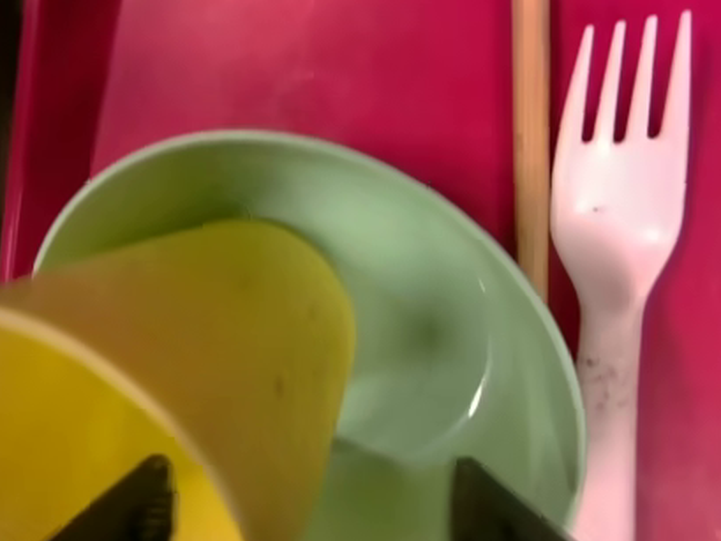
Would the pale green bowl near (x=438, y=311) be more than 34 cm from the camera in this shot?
no

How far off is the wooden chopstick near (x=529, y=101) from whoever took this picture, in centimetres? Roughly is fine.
12

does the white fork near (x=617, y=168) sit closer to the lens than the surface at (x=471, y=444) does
yes

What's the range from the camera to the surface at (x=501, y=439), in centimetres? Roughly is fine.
14

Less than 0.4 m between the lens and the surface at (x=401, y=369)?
yes

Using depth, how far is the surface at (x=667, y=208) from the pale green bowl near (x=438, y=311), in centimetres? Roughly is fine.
5

